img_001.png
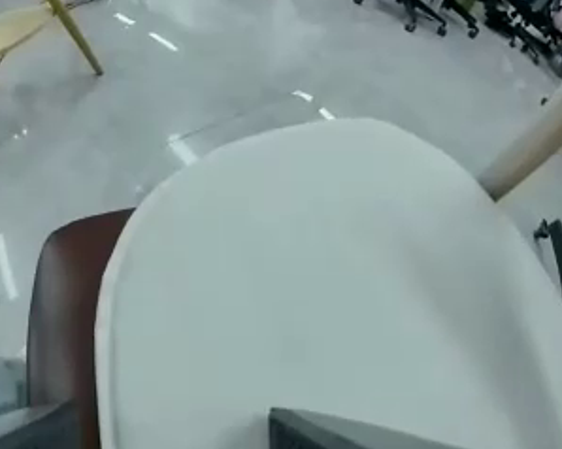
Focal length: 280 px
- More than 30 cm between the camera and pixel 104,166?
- Yes.
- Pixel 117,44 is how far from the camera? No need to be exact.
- 97 cm.
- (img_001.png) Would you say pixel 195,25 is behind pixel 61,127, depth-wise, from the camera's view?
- Yes.
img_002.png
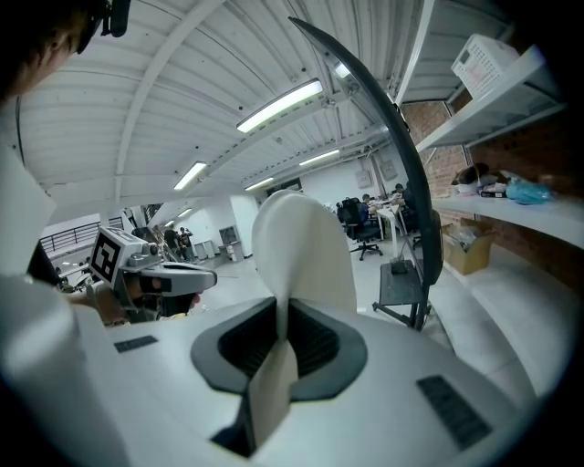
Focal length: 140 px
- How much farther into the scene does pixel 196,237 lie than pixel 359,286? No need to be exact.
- 338 cm.
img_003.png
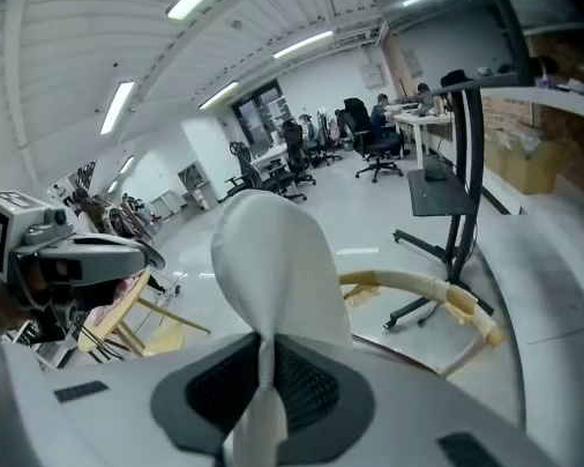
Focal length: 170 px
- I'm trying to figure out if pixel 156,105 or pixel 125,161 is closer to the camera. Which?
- Pixel 156,105.
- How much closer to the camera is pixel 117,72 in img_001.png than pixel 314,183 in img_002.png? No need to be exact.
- 428 cm.
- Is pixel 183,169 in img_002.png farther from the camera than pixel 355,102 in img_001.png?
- Yes.
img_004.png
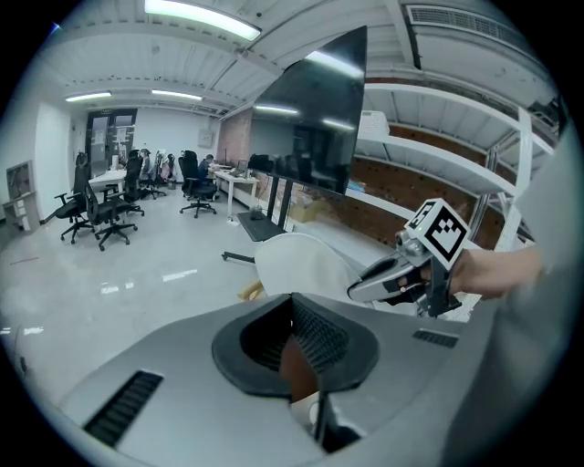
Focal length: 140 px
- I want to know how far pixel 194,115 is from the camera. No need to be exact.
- 333 cm.
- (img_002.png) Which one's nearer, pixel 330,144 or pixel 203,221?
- Pixel 330,144.
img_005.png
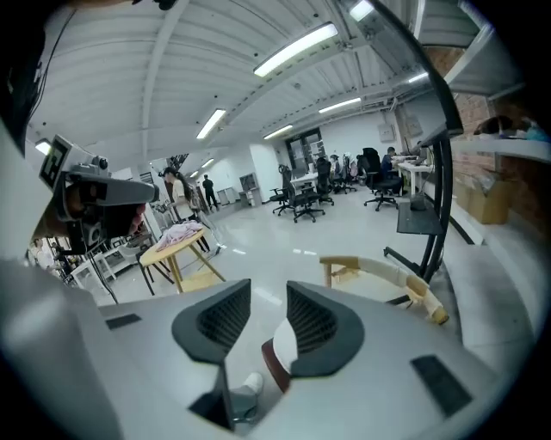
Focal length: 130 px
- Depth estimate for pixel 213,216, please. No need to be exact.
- 443 cm.
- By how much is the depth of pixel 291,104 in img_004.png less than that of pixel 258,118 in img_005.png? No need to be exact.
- 271 cm.
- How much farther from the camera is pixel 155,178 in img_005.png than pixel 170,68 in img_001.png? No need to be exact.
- 443 cm.
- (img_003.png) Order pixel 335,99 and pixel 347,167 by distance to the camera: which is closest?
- Pixel 347,167.
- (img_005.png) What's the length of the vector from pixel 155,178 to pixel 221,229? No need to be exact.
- 559 cm.
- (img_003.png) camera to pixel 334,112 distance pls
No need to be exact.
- 451 cm.
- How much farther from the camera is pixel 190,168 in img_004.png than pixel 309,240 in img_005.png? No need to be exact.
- 34 cm.
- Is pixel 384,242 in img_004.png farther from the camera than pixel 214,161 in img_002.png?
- No.
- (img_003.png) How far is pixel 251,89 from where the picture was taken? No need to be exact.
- 439 cm.
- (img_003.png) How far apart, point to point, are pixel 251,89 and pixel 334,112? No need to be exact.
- 249 cm.
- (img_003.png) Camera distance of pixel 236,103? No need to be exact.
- 470 cm.
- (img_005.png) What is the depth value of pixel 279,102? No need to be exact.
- 269 cm.
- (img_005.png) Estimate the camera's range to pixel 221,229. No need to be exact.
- 330 cm.
